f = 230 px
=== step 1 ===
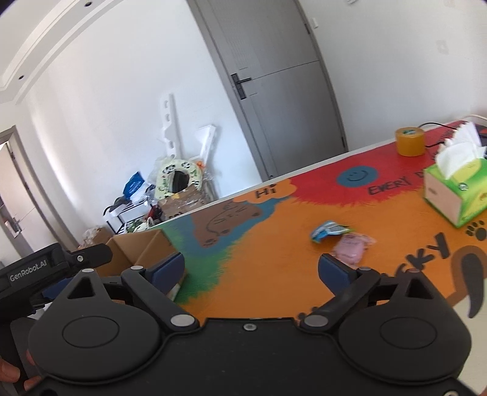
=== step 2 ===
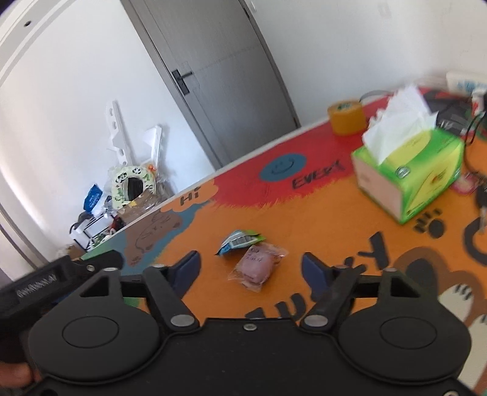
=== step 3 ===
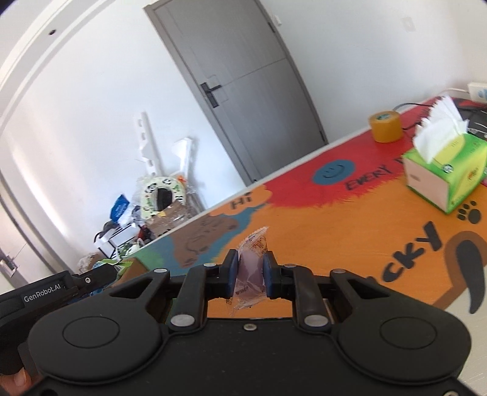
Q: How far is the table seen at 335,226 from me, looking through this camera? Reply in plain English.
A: Depth: 0.320 m.
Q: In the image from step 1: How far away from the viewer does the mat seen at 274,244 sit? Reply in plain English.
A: The depth is 0.374 m.
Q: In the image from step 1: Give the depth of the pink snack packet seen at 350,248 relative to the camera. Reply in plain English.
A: The pink snack packet seen at 350,248 sits about 0.268 m away.
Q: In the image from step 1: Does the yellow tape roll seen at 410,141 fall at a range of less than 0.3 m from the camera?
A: No
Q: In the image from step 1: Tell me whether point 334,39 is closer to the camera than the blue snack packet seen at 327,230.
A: No
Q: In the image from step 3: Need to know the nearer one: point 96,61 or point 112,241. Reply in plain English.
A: Point 96,61, it seems.
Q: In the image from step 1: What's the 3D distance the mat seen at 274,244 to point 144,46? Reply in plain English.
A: It's about 1.999 m.
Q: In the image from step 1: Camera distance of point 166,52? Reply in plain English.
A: Around 1.504 m.
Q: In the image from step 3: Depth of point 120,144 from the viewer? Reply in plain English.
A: I'd say 1.718 m.
